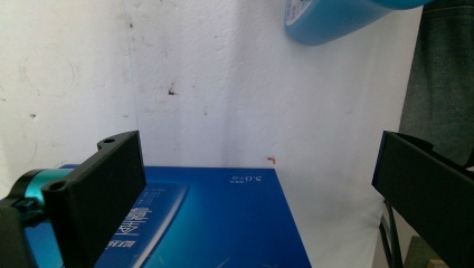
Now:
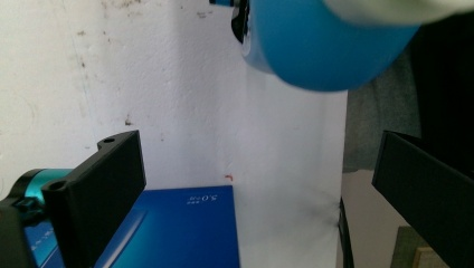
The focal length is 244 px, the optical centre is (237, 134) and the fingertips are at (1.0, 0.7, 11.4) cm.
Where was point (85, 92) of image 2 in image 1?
[130, 55]
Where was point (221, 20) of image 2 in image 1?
out of view
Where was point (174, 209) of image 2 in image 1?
[217, 189]
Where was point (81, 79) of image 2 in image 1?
[127, 41]
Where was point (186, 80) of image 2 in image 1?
[238, 50]
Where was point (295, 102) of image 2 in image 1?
[350, 81]
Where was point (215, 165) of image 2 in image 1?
[258, 146]
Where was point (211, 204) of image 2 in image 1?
[257, 186]
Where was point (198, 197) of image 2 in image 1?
[241, 177]
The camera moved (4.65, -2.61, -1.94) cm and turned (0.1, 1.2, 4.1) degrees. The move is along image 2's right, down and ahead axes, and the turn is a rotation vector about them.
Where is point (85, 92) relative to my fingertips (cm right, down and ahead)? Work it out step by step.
In image 1: (130, 55)
Lens distortion: small
With the camera's turn undone = (130, 55) rotated by (-0.1, -1.2, -4.1) degrees = (118, 63)
Disparity in x = 118 - 85 = 33 px
Pixels from centre = 118 - 237 = -119 px
Depth = (focal length * move right - pixels from centre * move ahead) / disparity = (244 * 4.65 - (-119) * (-1.94)) / 33 = (1134.6 - 230.86) / 33 = 903.74 / 33 = 27.4 cm
Right of the camera ≈ -17.2 cm
Down from the camera ≈ -4.7 cm
From the fingertips = (right, down, depth) - fingertips = (-17.2, -4.7, 27.4) - (1.0, 0.7, 11.4) = (-18.2, -5.4, 16.0) cm
Would the fingertips close on that exact spot? no
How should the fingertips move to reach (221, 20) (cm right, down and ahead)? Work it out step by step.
In image 1: out of view, so can't triangulate
Depth by eye ≈ 25.6 cm
Right of the camera = (x - centre x) * depth / focal length = (221 - 237) * 25.6 / 244 = -1.7 cm
Down from the camera = (y - centre y) * depth / focal length = (20 - 134) * 25.6 / 244 = -12.0 cm
From the fingertips = (right, down, depth) - fingertips = (-1.7, -12.0, 25.6) - (1.0, 0.7, 11.4) = (-2.7, -12.7, 14.2) cm
Would the fingertips close on that exact spot? no
